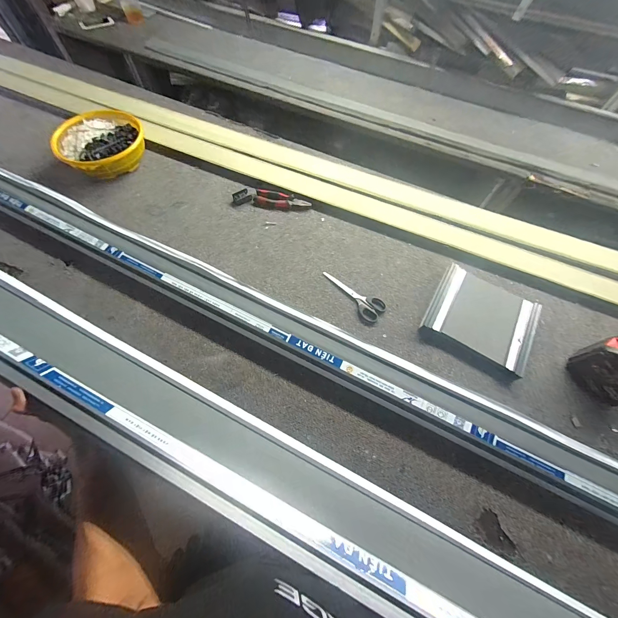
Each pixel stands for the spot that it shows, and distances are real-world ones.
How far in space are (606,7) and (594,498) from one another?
56.63 inches

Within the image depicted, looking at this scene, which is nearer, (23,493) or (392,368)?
(392,368)

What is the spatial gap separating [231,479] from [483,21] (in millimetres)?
1647

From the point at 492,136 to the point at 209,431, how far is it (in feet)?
5.302

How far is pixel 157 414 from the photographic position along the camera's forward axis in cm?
41.1

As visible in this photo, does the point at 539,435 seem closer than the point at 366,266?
Yes

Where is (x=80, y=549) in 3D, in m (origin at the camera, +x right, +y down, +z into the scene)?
(-0.274, 0.289, 0.328)

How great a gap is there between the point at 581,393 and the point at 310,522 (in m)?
0.640

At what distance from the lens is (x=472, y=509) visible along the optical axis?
19.08 inches

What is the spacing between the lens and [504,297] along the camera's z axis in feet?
2.125

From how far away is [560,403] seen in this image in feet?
1.879

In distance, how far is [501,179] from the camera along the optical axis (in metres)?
1.169

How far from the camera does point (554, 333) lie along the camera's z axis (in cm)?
63.4

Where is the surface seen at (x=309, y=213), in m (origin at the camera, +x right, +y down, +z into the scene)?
(0.002, -0.272, 0.779)

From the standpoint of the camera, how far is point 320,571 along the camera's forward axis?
301 mm

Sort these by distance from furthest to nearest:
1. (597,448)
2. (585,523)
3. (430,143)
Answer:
(430,143)
(597,448)
(585,523)

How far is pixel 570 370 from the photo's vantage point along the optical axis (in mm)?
604

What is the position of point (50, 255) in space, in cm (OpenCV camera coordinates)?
(-65.6, -13.5, 69.3)

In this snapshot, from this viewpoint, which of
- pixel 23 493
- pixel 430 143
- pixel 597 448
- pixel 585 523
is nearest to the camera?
pixel 585 523

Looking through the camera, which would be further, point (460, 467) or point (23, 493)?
point (23, 493)

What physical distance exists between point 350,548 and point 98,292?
72.2cm

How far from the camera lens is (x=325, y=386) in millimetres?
565

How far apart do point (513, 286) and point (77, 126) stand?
1.305 m
